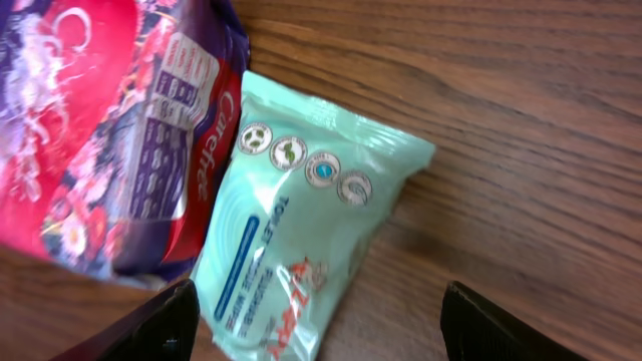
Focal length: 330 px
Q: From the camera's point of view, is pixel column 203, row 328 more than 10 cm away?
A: yes
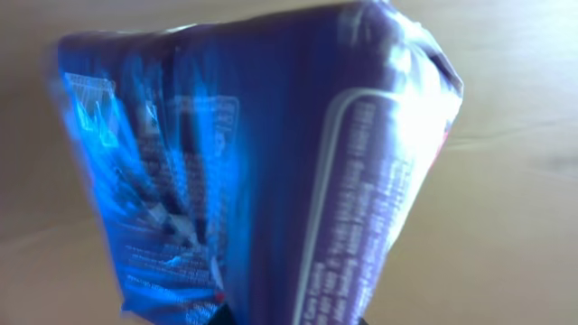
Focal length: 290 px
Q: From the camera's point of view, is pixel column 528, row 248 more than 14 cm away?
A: yes
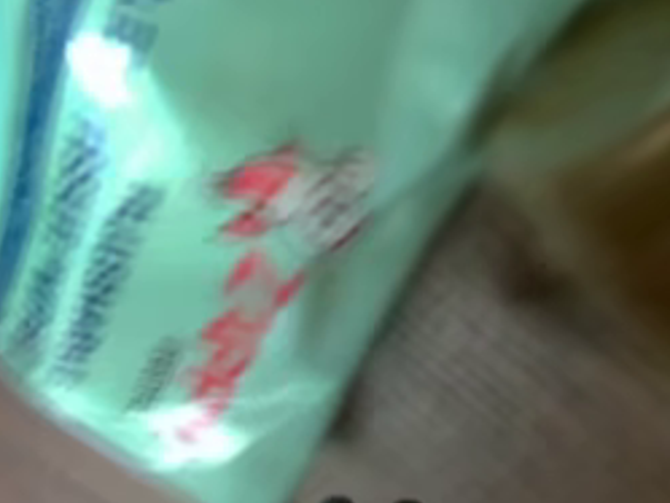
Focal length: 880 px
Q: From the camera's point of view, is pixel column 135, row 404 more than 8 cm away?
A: yes
